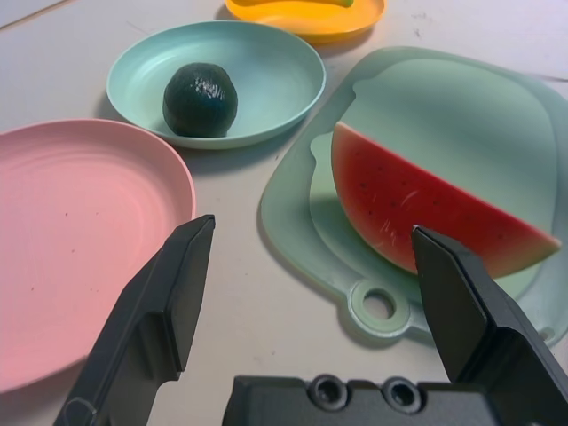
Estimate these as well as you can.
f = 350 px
- depth check: the surface at 68,353 beyond the mint green round plate at pixel 275,71? (yes/no)
= No
- Range to the small dark green toy avocado at pixel 200,98? Give it in inches.
= 10.2
- am i right that the surface at 105,17 is further from camera than the surface at 248,148
(yes/no)
= Yes
- how far away is the surface at 297,140 from the camera in this shot
Give it in inches.
= 11.4
- I need to know: is the surface at 457,151 nearer the camera than the surface at 240,307 is? (yes/no)
= No
- How far from the camera would you say the surface at 393,113 is? Give it in inches.
= 12.4
- Distance between the small dark green toy avocado at pixel 200,98 and the mint green round plate at pixel 275,71 please
Give it in inches.
= 4.9
